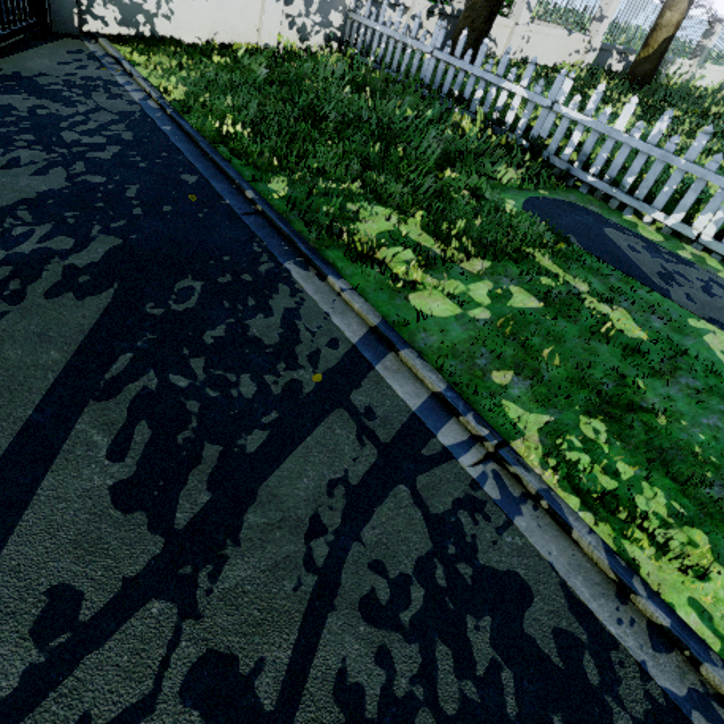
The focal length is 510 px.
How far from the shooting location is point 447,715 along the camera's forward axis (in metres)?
1.87

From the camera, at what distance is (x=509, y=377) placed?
11.1 feet

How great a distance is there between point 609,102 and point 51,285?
11.9m

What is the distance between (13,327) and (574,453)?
316 centimetres

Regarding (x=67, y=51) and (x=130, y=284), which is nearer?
(x=130, y=284)

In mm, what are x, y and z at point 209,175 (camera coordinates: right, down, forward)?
(-1425, -1751, 4534)

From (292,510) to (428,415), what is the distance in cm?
104

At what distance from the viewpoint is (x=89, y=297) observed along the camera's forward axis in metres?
2.89

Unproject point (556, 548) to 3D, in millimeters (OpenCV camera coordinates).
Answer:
(912, 873, 2535)

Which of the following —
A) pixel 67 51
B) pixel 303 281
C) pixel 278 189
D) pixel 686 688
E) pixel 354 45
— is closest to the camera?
pixel 686 688

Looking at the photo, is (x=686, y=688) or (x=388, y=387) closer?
(x=686, y=688)

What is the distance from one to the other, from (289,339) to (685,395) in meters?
2.72

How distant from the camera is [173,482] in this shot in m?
2.20

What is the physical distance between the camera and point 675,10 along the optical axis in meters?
11.5

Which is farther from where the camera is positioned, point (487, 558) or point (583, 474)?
point (583, 474)

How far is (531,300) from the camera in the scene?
163 inches

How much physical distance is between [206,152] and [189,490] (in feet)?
12.5

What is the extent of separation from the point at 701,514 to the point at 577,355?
1.20 m

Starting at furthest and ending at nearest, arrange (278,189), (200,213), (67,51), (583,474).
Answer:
(67,51), (278,189), (200,213), (583,474)

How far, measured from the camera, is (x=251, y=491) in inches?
89.3

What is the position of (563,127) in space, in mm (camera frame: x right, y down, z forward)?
(2618, -3086, 6618)

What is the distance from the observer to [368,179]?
198 inches

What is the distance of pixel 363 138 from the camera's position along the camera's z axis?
5.79 meters
